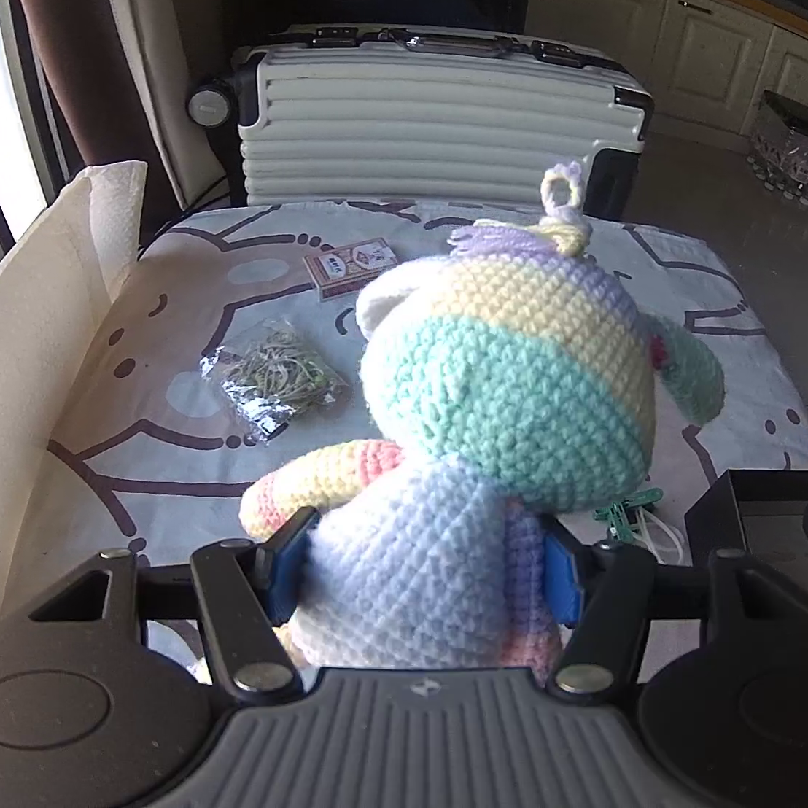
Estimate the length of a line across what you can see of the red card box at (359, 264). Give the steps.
Actual size: about 8.8 cm
Opposite edges: (312, 278), (395, 254)
Apparent size = sqrt((395 - 312)^2 + (278 - 254)^2) = 86 px
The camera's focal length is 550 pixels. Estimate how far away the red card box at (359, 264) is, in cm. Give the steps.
Distance from the camera = focal length * actual size / apparent size = 550 * 8.8 / 86 = 56.3 cm
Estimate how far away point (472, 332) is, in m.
0.13
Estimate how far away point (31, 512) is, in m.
0.36
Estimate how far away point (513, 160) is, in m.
0.59
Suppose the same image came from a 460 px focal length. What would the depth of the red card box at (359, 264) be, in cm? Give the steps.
Distance from the camera = focal length * actual size / apparent size = 460 * 8.8 / 86 = 47.1 cm
